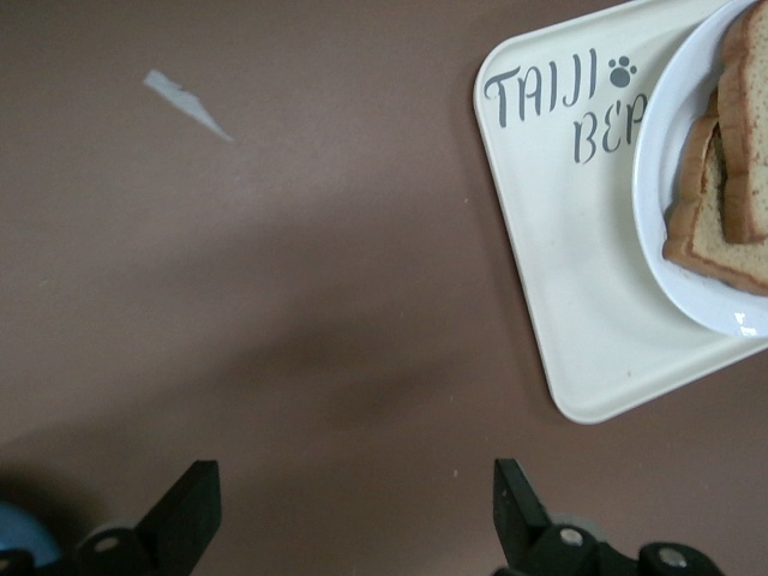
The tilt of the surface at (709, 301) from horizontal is 20°.
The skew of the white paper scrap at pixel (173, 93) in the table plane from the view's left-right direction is 34°.
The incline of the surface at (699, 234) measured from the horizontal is 12°.
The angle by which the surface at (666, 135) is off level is 33°.
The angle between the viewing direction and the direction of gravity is 14°.
